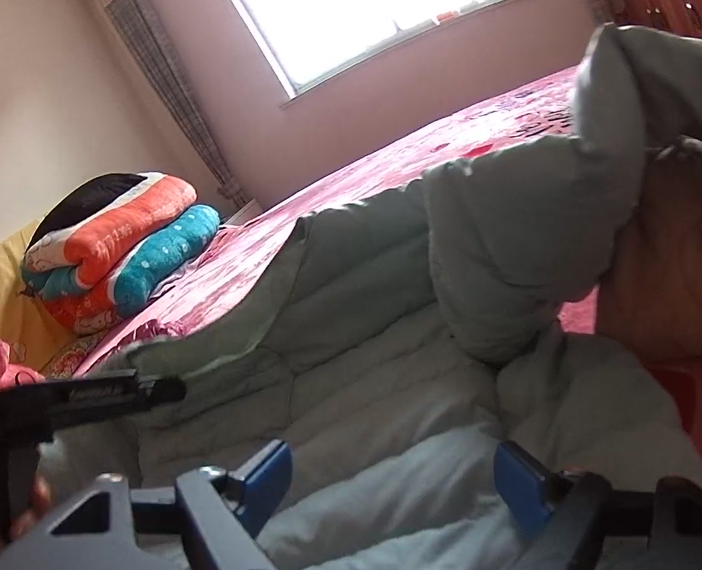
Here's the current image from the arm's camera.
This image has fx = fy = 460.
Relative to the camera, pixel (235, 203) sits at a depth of 2.4 m.
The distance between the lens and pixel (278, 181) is 2.5 m.
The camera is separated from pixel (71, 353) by 1.2 m.
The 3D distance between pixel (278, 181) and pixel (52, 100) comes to 1.3 m.
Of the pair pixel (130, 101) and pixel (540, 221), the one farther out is pixel (130, 101).
